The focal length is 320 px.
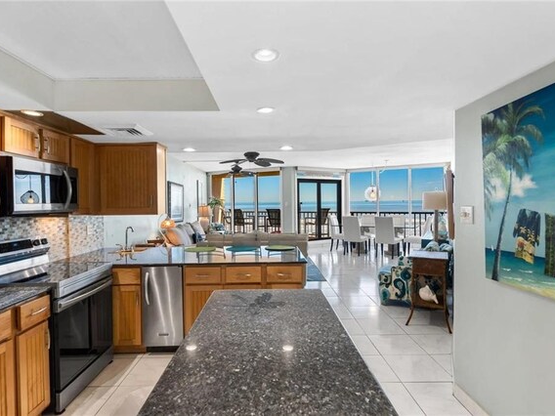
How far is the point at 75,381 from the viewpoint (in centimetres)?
231

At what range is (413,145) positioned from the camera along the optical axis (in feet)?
19.3

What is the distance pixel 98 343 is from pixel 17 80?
6.71 feet

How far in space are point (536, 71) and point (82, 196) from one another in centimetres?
359

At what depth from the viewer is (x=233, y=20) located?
1.20 metres

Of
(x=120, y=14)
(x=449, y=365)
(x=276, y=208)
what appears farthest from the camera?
(x=276, y=208)

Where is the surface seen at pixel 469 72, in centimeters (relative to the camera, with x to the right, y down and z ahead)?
(102, -72, 172)

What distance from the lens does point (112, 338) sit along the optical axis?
2.91m

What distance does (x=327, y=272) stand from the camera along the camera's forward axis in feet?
20.6

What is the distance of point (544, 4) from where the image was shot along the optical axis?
114cm

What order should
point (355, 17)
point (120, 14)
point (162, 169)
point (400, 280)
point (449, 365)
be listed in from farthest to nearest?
point (400, 280) > point (162, 169) > point (449, 365) > point (120, 14) > point (355, 17)

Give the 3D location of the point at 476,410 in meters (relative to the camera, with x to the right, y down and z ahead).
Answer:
(1.35, 1.37, 2.19)

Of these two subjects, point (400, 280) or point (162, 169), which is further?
point (400, 280)

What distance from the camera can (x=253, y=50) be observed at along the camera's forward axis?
4.71 feet

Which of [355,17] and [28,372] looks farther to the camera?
[28,372]

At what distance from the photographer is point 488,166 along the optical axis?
6.78 feet

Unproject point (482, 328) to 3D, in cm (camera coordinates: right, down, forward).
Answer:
(138, 81, 218)

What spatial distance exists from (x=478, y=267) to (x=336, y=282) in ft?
11.3

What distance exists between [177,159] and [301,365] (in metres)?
6.58

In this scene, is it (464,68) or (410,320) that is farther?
(410,320)

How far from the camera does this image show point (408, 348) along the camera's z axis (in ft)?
10.4

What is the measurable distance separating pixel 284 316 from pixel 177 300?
1.81 meters

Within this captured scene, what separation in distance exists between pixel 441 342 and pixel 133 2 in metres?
3.77
